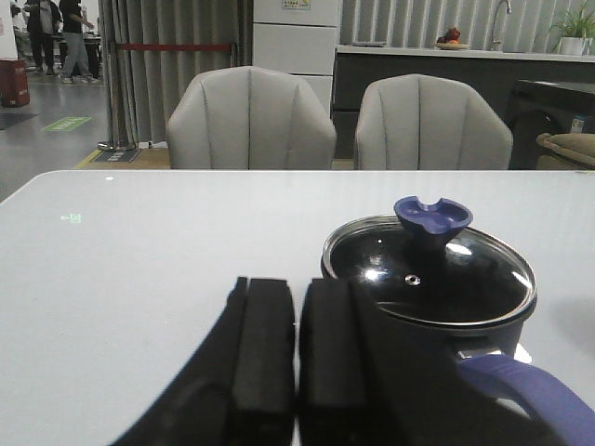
Question: The spot at 91,352 is less than 24 centimetres from camera, true? Return a boolean.
Answer: false

Question: The spot at 140,296 is less than 60 centimetres from camera, true? Return a boolean.
Answer: true

Question: The spot at 556,393 is less than 40 centimetres from camera, true? Return a boolean.
Answer: true

